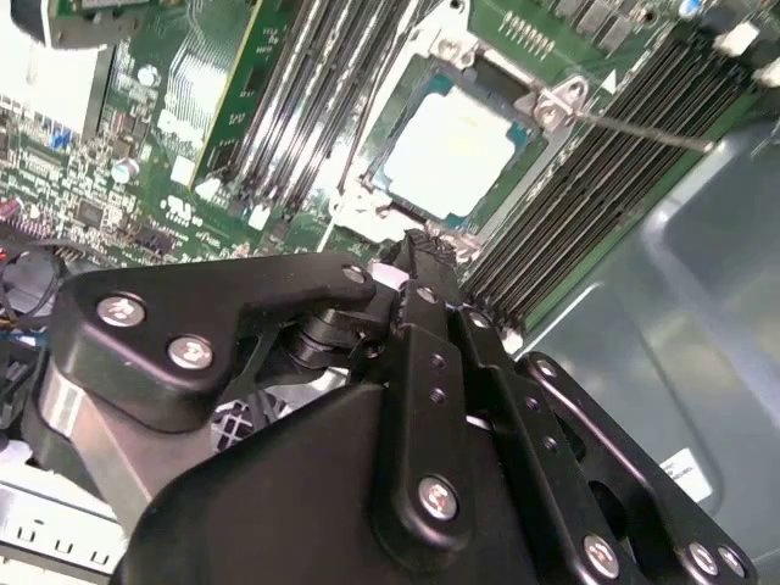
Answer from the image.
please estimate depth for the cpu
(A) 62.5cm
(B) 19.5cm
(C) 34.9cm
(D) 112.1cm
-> (B)
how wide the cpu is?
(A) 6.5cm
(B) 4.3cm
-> (B)
